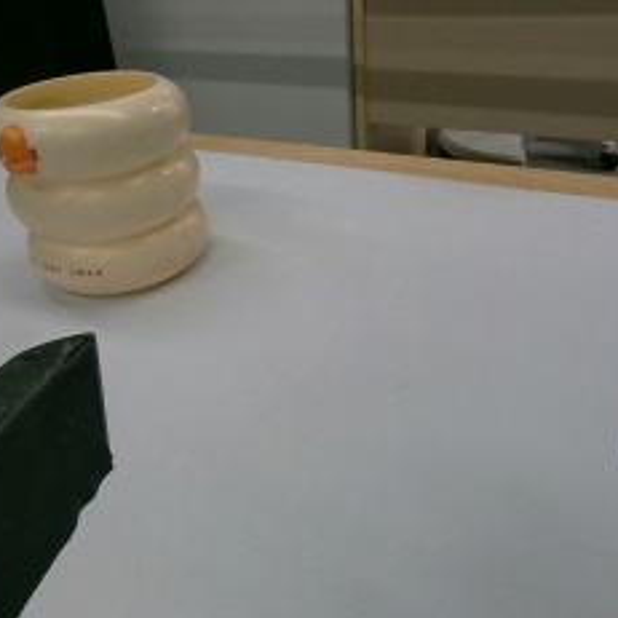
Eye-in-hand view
A grasp on the cup requires a jaw opening of about 0.10 m.
